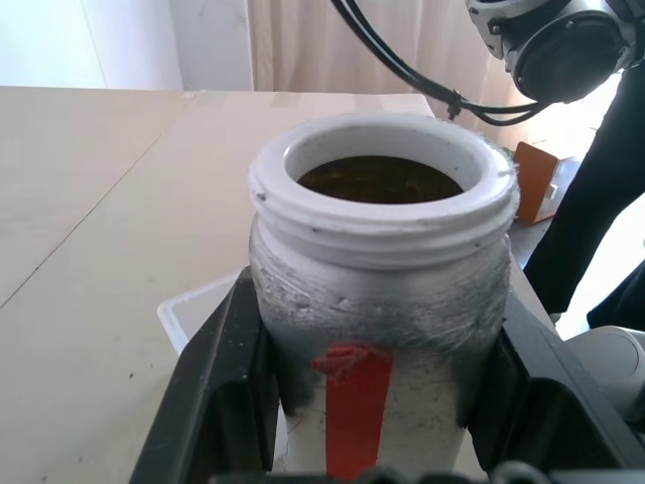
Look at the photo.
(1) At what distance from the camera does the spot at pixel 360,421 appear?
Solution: 0.066 m.
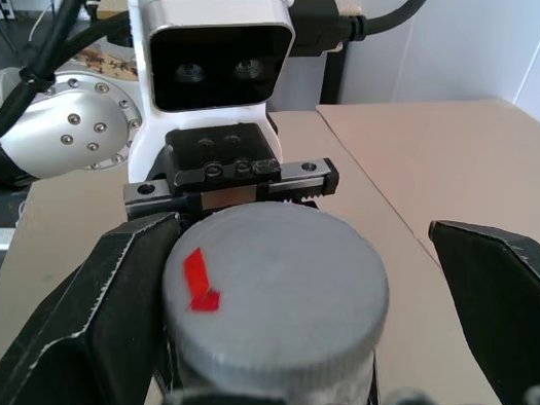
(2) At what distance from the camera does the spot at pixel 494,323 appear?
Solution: 0.077 m.
